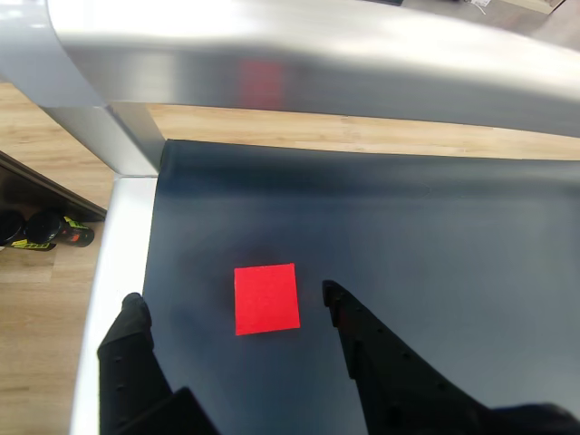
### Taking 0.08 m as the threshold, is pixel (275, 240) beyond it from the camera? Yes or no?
Yes.

